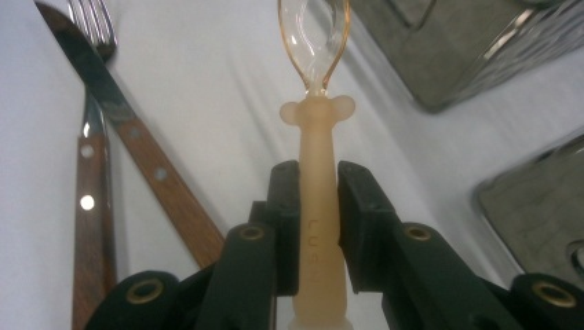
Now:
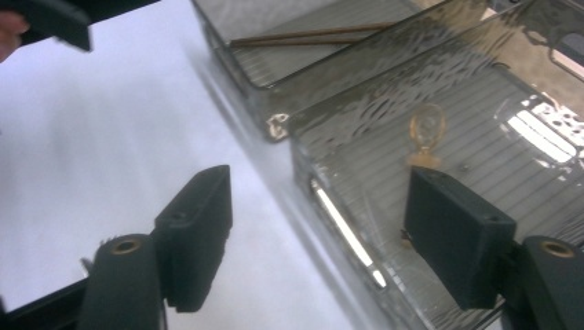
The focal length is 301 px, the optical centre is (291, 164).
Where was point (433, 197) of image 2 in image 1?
on the gripper
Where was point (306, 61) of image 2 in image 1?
out of view
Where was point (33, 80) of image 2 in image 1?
out of view
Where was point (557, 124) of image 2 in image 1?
out of view
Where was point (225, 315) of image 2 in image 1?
[216, 78]
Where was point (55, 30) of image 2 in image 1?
moved
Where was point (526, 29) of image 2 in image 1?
out of view
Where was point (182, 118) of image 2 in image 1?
out of view
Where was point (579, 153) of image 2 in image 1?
out of view
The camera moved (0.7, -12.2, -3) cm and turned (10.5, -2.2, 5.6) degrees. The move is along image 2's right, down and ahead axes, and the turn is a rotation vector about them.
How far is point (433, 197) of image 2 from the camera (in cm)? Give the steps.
In image 1: it moves with the camera, so can't triangulate
Depth by eye ≈ 8.7 cm
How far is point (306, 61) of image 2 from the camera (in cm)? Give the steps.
In image 1: out of view, so can't triangulate
Depth by eye ≈ 32.9 cm
